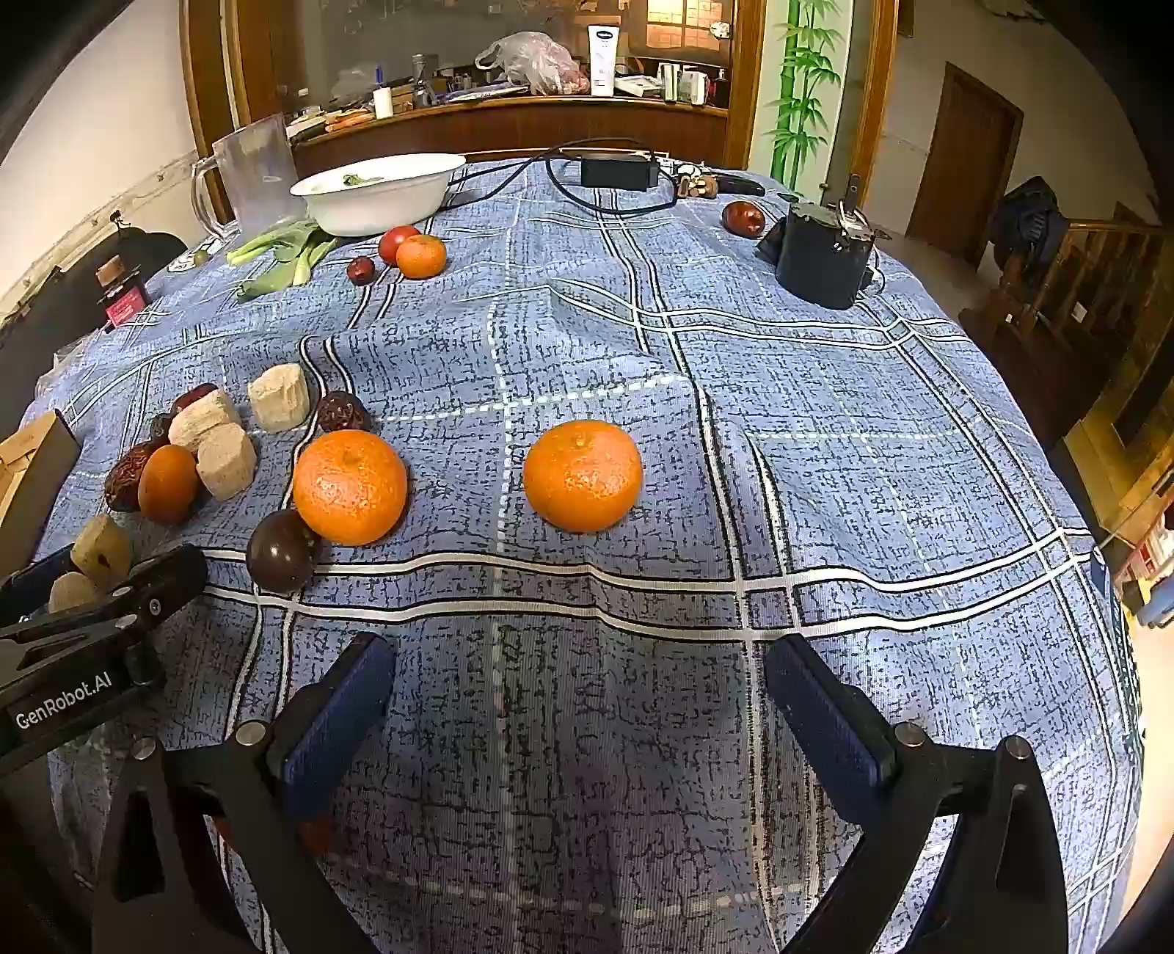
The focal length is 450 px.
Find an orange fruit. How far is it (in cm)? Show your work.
Pixel: (580, 472)
Edges: (523, 476), (641, 476)
Size in the image = 641 − 523 = 118 px
Real size ≈ 3.3 cm
Depth = focal length × real size / size in the image = 450 × 3.3 / 118 = 12.6 cm
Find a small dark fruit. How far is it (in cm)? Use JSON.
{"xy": [743, 216], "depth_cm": 27.6}
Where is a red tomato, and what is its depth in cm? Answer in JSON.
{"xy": [393, 236], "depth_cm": 23.9}
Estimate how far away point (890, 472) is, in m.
0.149
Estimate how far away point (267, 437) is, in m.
0.160
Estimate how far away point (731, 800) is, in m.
0.087
